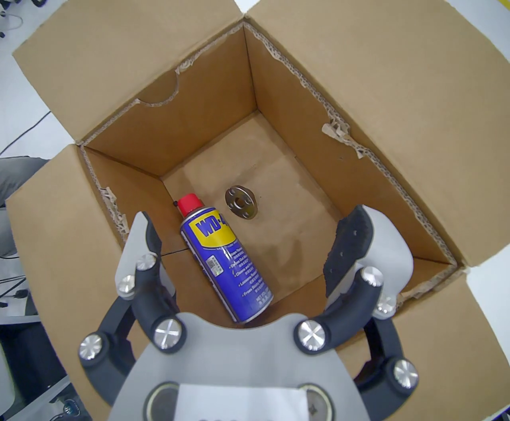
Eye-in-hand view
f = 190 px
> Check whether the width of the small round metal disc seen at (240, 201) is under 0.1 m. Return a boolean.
True
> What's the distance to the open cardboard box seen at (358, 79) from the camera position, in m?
0.152
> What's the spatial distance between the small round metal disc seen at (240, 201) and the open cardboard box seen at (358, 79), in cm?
20.8
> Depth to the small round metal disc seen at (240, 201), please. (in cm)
29.7
